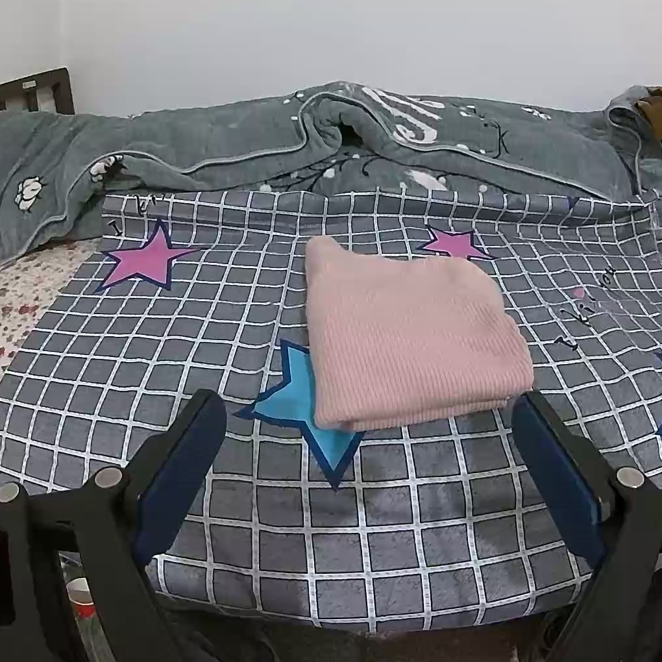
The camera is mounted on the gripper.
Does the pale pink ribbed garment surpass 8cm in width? yes
